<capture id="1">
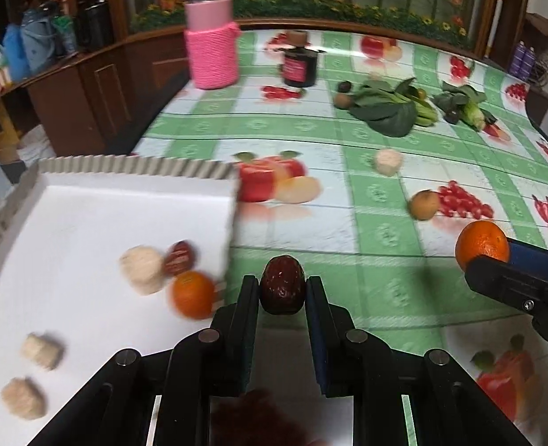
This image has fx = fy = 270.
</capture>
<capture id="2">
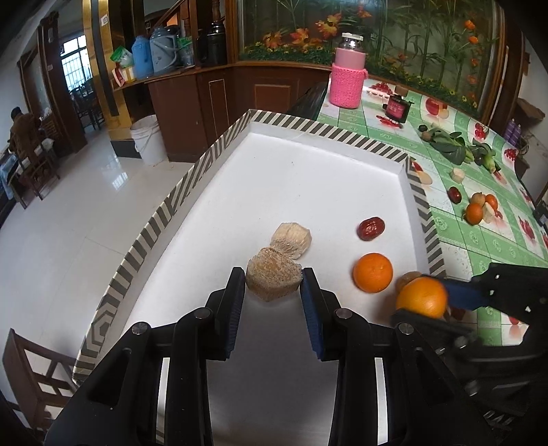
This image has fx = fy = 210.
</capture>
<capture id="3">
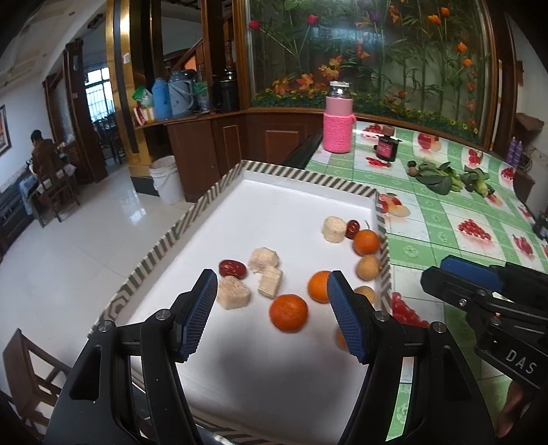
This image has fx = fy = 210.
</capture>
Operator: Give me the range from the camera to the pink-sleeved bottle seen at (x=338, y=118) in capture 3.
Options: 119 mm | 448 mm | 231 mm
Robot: 448 mm
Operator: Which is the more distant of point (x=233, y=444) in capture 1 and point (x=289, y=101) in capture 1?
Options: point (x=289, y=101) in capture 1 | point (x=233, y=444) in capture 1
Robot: point (x=289, y=101) in capture 1
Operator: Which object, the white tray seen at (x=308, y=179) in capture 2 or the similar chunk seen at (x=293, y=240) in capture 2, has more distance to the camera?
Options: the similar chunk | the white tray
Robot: the white tray
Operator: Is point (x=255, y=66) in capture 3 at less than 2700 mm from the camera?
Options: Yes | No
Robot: Yes
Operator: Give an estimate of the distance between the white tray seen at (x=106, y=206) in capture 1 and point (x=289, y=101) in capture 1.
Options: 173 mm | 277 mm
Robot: 277 mm
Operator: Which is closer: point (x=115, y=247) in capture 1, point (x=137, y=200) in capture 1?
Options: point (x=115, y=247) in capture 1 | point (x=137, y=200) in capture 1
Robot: point (x=115, y=247) in capture 1
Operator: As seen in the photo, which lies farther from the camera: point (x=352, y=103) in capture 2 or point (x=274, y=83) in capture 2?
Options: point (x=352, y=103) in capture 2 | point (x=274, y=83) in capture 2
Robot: point (x=274, y=83) in capture 2
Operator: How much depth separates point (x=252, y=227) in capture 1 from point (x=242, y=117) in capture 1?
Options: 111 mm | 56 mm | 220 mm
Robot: 111 mm
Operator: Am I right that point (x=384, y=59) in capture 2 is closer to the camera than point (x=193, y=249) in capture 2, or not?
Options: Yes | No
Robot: No
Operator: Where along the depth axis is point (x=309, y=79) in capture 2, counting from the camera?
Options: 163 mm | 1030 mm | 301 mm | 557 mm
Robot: 1030 mm
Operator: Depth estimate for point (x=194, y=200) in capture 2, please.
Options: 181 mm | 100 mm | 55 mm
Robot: 181 mm
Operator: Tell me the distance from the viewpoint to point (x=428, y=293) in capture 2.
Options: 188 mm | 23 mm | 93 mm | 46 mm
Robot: 93 mm
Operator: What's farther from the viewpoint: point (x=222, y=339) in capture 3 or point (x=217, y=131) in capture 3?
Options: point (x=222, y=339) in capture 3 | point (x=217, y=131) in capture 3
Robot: point (x=217, y=131) in capture 3
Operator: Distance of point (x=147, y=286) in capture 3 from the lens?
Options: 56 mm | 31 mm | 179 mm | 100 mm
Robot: 179 mm
